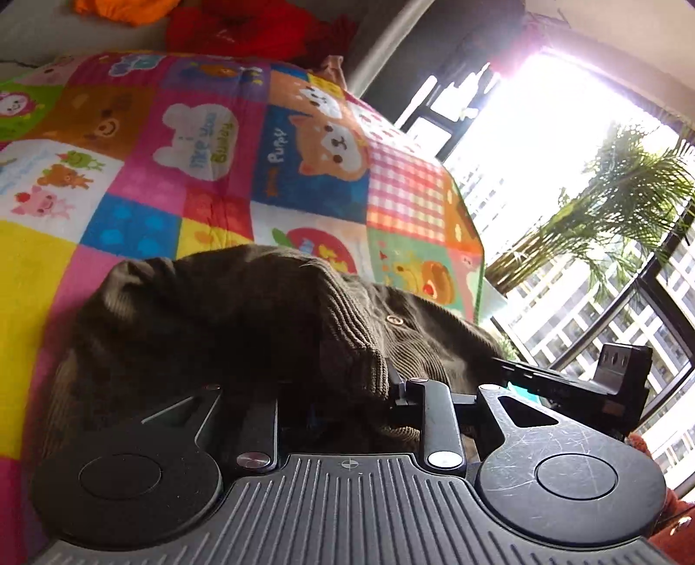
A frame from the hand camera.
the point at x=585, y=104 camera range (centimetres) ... 159.0
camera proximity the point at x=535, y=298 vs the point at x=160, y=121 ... point at x=160, y=121
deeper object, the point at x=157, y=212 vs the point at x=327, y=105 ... point at x=327, y=105
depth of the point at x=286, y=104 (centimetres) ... 50.7
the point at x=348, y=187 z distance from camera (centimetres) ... 53.7
